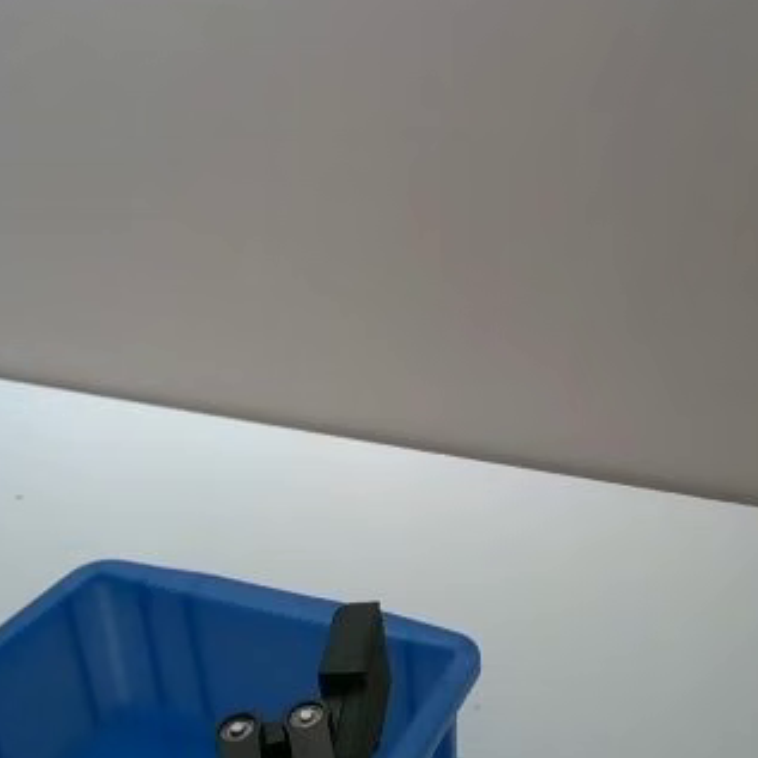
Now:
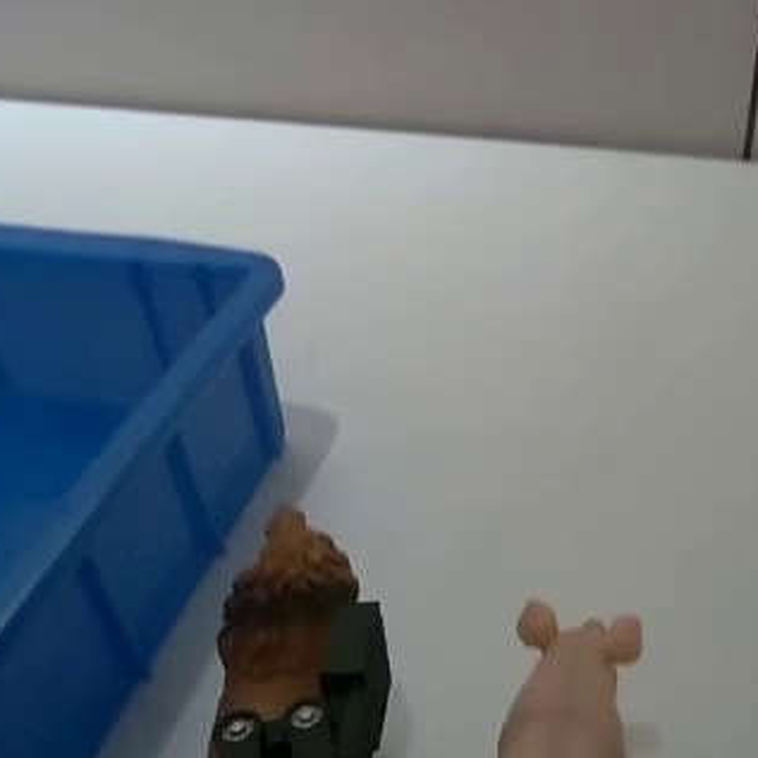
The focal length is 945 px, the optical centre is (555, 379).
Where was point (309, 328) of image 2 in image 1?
hidden
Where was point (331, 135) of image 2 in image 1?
[491, 470]
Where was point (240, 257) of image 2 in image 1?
[446, 637]
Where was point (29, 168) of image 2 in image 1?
[229, 485]
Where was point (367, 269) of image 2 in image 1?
[527, 615]
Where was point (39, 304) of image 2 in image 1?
[260, 654]
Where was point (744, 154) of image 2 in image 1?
out of view
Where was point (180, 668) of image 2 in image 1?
out of view
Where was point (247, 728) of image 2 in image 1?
on the gripper
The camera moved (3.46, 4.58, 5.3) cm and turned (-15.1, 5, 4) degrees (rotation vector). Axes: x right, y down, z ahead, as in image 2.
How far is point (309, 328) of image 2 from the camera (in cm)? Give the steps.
Match in image 1: hidden, so can't triangulate
Depth ≈ 40.7 cm
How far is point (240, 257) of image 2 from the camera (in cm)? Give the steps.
Match in image 1: (446, 637)
Lens distortion: small
Corrected for the turn = (446, 637) rotated by (15.1, -5, -4) degrees = (376, 393)
Disparity in x = 376 - 240 = 136 px
Pixels from centre = 376 - 555 = -179 px
Depth = (focal length × move right - pixels from centre × move ahead) / disparity = (945 × 3.46 - (-179) × 5.3) / 136 = (3269.7 - (-948.7)) / 136 = 4218.4 / 136 = 31.0 cm
